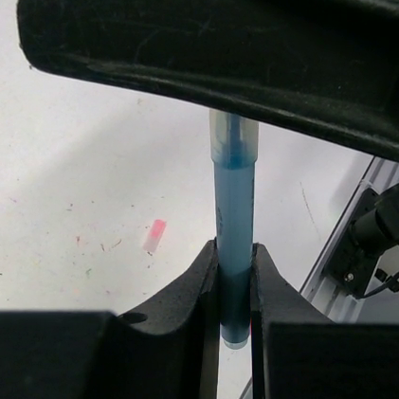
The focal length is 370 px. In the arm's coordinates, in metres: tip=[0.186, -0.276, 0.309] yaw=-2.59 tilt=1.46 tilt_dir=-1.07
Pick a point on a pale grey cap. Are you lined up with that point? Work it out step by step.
Pale grey cap: at (232, 137)
Going straight down, the gripper lands at: (126, 361)
Gap right in the image ≈ -0.027 m, after correcting for the viewing angle (in raw pixels, the point is right of the landing spot)
Gap up in the image ≈ 0.000 m
Image right, in the arm's axes = (cos(yaw), sin(yaw)) = (cos(-2.59), sin(-2.59)) = (-0.852, -0.524)
Image up, in the arm's axes = (-sin(yaw), cos(yaw)) = (0.524, -0.852)
Move = gap right · image right + gap up · image up = -0.027 · (-0.852, -0.524) + 0.000 · (0.524, -0.852) = (0.023, 0.014) m
New position = tip + move = (0.186, -0.276) + (0.023, 0.014) = (0.209, -0.262) m
Distance to move = √(0.023² + 0.014²) = 0.027 m
Lined up (within 0.02 m)? 0.027 ≥ 0.02, so no
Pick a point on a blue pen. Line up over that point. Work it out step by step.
Blue pen: at (234, 214)
Going straight down, the gripper lands at: (126, 361)
Gap right in the image ≈ -0.019 m, after correcting for the viewing angle (in raw pixels, the point is right of the landing spot)
Gap up in the image ≈ -0.010 m, after correcting for the viewing angle (in raw pixels, the point is above the landing spot)
Image right, in the arm's axes = (cos(yaw), sin(yaw)) = (cos(-2.59), sin(-2.59)) = (-0.852, -0.524)
Image up, in the arm's axes = (-sin(yaw), cos(yaw)) = (0.524, -0.852)
Move = gap right · image right + gap up · image up = -0.019 · (-0.852, -0.524) + (-0.010) · (0.524, -0.852) = (0.011, 0.018) m
New position = tip + move = (0.186, -0.276) + (0.011, 0.018) = (0.197, -0.258) m
Distance to move = √(0.011² + 0.018²) = 0.021 m
Lined up before the move (within 0.02 m)? 0.021 ≥ 0.02, so no
